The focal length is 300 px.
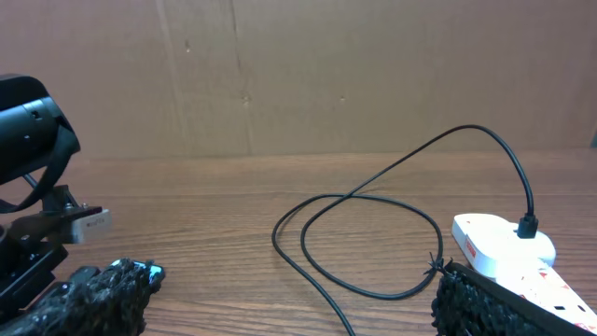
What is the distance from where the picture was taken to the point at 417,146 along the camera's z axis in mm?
614

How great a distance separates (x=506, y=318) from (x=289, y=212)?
0.385m

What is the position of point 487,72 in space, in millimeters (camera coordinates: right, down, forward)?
(346, -171, 542)

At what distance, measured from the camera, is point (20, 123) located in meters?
0.210

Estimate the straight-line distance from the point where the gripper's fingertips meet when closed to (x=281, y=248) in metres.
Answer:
0.296

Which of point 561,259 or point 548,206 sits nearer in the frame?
point 561,259

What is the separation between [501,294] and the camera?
2.78 inches

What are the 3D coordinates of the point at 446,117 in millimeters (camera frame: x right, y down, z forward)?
(292, -96, 584)

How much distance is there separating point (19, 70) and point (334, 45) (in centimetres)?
64.1

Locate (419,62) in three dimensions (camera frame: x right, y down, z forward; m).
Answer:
(0.223, -0.189, 0.544)

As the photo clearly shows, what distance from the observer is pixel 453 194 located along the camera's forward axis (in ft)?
1.529

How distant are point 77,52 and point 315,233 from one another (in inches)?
22.91

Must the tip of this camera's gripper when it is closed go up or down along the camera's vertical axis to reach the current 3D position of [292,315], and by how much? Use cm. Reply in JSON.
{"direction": "down", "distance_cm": 11.0}

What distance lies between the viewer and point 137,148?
2.206 feet

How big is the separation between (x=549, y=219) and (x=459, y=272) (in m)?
0.421

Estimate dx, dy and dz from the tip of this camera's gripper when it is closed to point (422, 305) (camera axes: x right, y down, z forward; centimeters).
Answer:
(12.3, 10.0, 19.7)

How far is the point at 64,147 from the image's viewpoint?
231 millimetres

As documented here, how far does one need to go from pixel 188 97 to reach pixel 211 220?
28.8cm

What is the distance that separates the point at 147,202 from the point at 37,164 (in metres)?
0.294

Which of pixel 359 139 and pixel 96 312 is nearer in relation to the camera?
pixel 96 312

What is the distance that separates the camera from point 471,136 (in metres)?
0.598

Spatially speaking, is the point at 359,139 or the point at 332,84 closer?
the point at 332,84

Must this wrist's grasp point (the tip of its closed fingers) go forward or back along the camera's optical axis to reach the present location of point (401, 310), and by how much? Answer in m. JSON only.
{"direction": "forward", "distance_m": 0.194}

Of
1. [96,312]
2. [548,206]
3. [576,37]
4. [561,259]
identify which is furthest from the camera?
[576,37]

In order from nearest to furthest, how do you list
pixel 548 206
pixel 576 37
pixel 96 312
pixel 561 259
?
pixel 96 312, pixel 561 259, pixel 548 206, pixel 576 37

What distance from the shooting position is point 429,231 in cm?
39.0

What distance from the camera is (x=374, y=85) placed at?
1.867 ft
